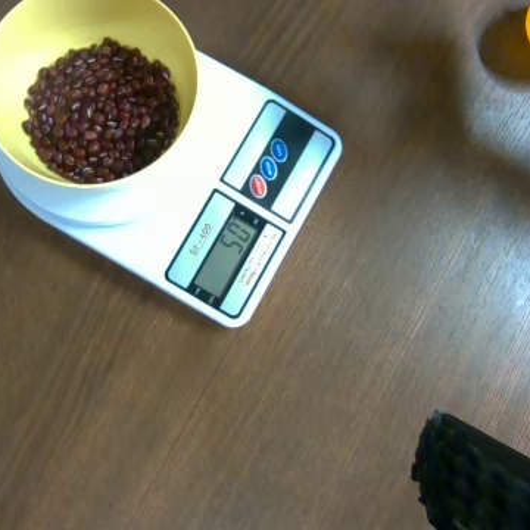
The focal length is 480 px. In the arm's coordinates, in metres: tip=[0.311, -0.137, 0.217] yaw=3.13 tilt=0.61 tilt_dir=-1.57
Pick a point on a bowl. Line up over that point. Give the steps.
Bowl: at (12, 53)
Spot straight below the gripper: (205, 368)
Gap right in the image: about -0.112 m
Gap up in the image: about 0.181 m
Image right, in the arm's axes = (cos(yaw), sin(yaw)) = (cos(3.13), sin(3.13)) = (-1.000, 0.012)
Image up, in the arm's axes = (-sin(yaw), cos(yaw)) = (-0.012, -1.000)
Move = gap right * image right + gap up * image up = -0.112 * (-1.000, 0.012) + 0.181 * (-0.012, -1.000) = (0.110, -0.182) m
Goal = tip + move = (0.311, -0.137) + (0.110, -0.182) = (0.421, -0.319) m
Distance to move = sqrt(0.110^2 + (-0.182)^2) = 0.213 m
Lined up already (within 0.02 m)? 0.213 >= 0.02, so no
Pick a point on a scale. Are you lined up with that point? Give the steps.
Scale: at (246, 221)
Spot straight below the gripper: (205, 368)
Gap right in the image: about 0.027 m
Gap up in the image: about 0.096 m
Image right, in the arm's axes = (cos(yaw), sin(yaw)) = (cos(3.13), sin(3.13)) = (-1.000, 0.012)
Image up, in the arm's axes = (-sin(yaw), cos(yaw)) = (-0.012, -1.000)
Move = gap right * image right + gap up * image up = 0.027 * (-1.000, 0.012) + 0.096 * (-0.012, -1.000) = (-0.028, -0.096) m
Goal = tip + move = (0.311, -0.137) + (-0.028, -0.096) = (0.283, -0.233) m
Distance to move = sqrt((-0.028)^2 + (-0.096)^2) = 0.100 m
Lined up (within 0.02 m)? 0.100 >= 0.02, so no
